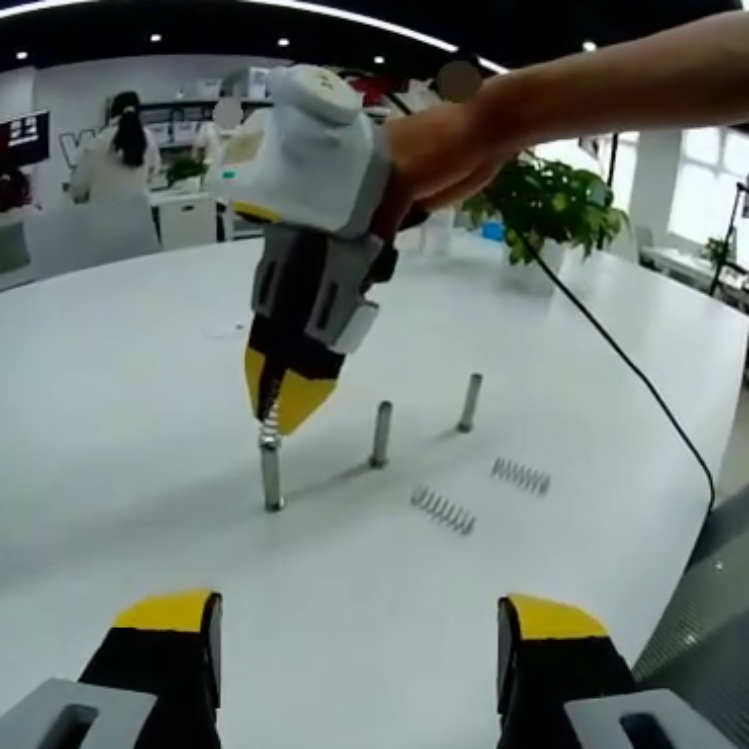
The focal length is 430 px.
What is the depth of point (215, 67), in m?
4.024
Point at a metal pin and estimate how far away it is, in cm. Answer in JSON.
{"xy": [474, 383], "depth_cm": 38.6}
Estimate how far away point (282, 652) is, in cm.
21.0
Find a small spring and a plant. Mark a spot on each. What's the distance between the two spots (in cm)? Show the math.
Small spring: pixel (440, 507), depth ≈ 32.1 cm
Plant: pixel (543, 201), depth ≈ 74.9 cm
Offset across the image ≈ 57.6 cm
Depth offset = 74.9 - 32.1 = 42.8 cm
Total distance = √(offset across the image² + depth offset²) = √(57.6² + 42.8²) = 71.8 cm
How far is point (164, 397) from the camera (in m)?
0.419
